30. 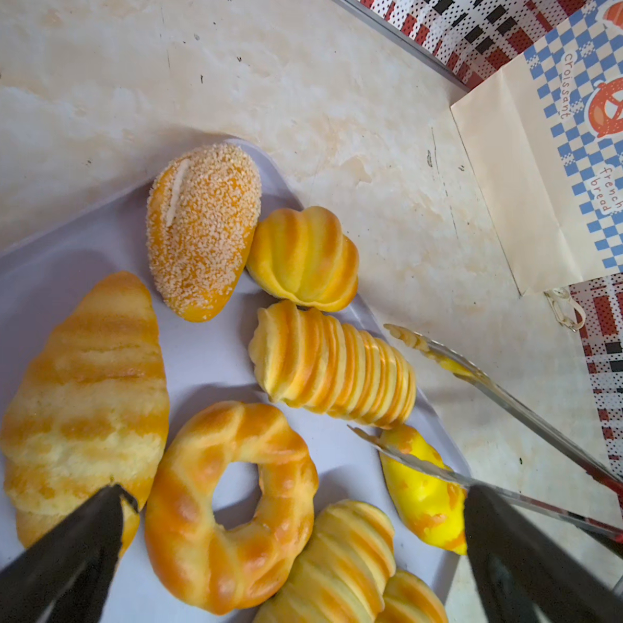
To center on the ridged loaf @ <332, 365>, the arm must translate right.
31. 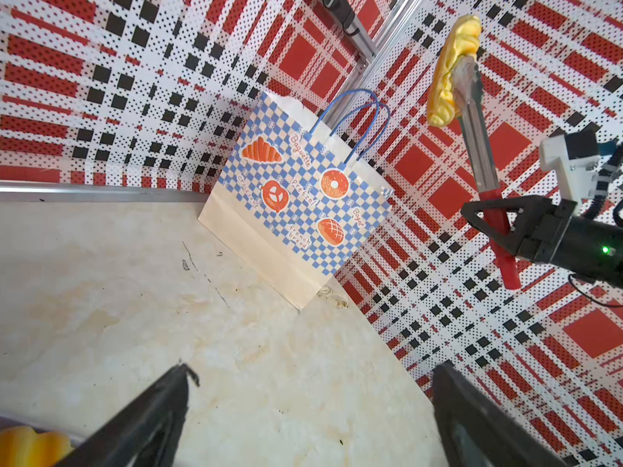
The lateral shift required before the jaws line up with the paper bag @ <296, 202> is 19mm to the left.
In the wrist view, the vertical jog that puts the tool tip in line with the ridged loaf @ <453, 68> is 111mm up.
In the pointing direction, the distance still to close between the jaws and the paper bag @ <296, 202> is 373mm.
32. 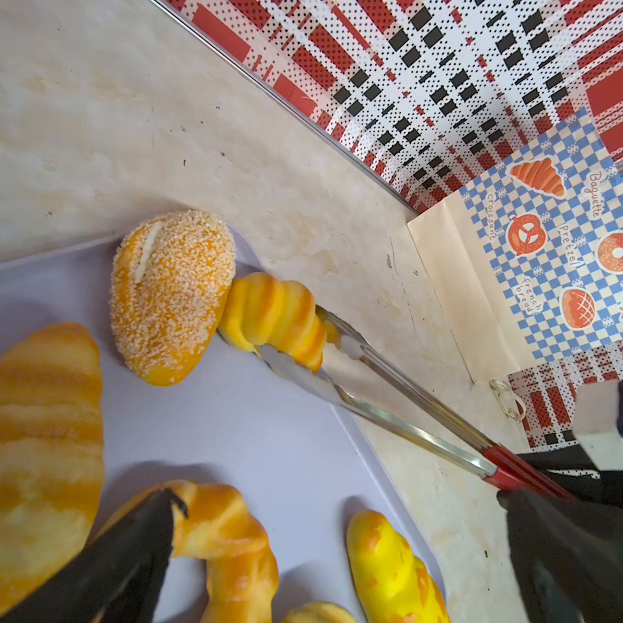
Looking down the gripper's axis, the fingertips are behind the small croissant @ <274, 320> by 148mm.
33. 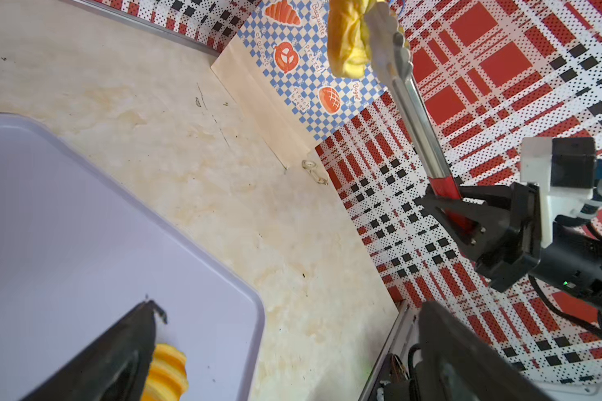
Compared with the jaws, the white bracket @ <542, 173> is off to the right.
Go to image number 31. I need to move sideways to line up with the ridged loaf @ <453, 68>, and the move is 190mm to the right.
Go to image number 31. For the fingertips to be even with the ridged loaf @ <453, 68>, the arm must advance 328mm.
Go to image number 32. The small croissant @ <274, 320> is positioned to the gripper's left.
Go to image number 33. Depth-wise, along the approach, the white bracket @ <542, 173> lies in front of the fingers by 136mm.
